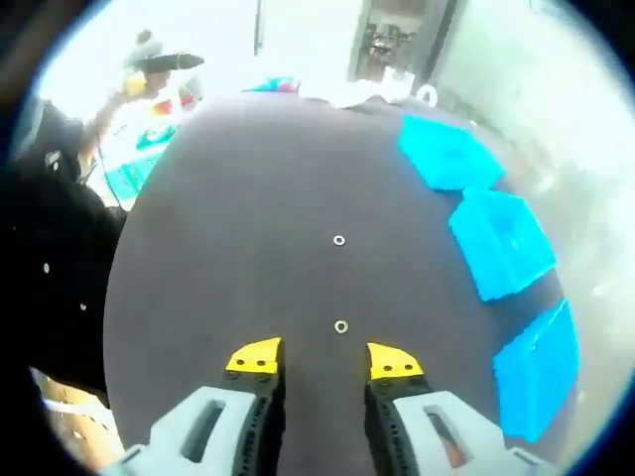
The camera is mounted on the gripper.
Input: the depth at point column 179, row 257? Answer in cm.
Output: Roughly 15.7 cm.
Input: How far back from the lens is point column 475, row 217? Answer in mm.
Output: Roughly 178 mm.
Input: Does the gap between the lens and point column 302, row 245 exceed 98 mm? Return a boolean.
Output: True
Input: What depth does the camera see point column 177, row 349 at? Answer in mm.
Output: Roughly 118 mm.
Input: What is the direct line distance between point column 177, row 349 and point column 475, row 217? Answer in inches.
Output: Roughly 11.8 in.
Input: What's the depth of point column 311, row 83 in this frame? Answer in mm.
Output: Roughly 337 mm.
